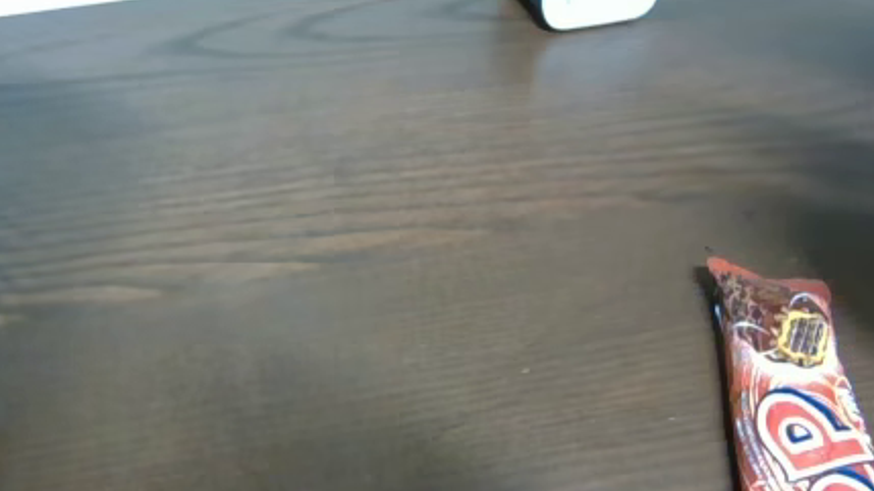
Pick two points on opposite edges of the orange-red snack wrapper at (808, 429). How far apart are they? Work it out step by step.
Real size ~ 4.4 cm
Opposite edges: (738, 450), (859, 415)
Size in the image = sqrt((859 - 738)**2 + (450 - 415)**2) = 126 px
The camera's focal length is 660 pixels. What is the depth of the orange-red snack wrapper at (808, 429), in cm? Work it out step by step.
Depth = focal length * real size / size in the image = 660 * 4.4 / 126 = 23.0 cm
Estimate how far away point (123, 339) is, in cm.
28.2
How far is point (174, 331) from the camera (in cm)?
28.5
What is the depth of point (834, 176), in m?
0.351
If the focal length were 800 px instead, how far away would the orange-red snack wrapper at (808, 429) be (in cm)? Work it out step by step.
Depth = focal length * real size / size in the image = 800 * 4.4 / 126 = 27.9 cm
